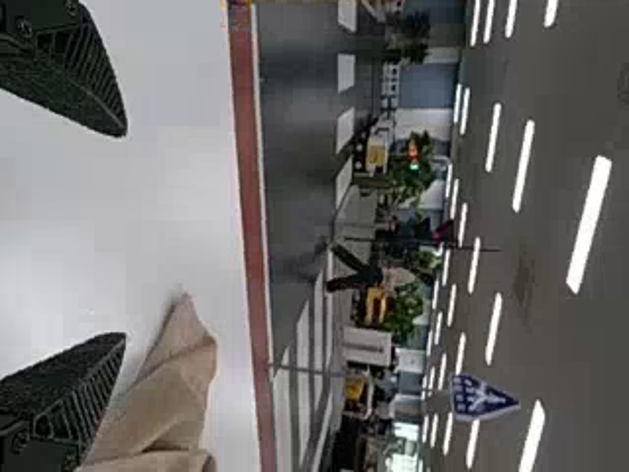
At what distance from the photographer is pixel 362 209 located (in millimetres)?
9690

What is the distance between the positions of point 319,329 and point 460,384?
121.01 inches

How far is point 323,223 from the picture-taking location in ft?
20.117

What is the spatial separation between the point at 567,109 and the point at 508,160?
7.964 ft

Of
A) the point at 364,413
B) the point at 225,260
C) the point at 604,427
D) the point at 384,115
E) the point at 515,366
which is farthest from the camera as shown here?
the point at 384,115

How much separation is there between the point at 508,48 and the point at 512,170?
2.560 metres

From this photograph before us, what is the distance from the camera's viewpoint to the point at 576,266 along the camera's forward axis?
4049mm

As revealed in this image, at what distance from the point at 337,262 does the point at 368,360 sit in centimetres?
191.6

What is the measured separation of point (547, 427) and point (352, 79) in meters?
6.443

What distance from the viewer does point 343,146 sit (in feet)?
24.588

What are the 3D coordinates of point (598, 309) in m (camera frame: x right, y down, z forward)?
(2.316, 0.603, 3.585)

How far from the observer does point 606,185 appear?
3.630 meters

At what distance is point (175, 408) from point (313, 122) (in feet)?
15.688

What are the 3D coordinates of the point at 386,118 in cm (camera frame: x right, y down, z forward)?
(238.0, -392.6, 1439.5)

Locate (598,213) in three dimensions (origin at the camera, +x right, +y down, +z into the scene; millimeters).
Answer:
(2405, -193, 3721)

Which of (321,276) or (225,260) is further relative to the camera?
(321,276)

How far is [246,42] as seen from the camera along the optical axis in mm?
2737

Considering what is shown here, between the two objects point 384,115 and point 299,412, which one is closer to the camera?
point 299,412

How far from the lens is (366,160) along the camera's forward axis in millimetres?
8944

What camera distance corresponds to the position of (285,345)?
4.416m

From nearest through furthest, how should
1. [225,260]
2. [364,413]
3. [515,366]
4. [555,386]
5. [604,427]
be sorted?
[225,260] < [604,427] < [555,386] < [515,366] < [364,413]

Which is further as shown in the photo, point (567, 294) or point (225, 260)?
point (567, 294)

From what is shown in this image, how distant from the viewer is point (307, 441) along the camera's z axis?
5945 millimetres
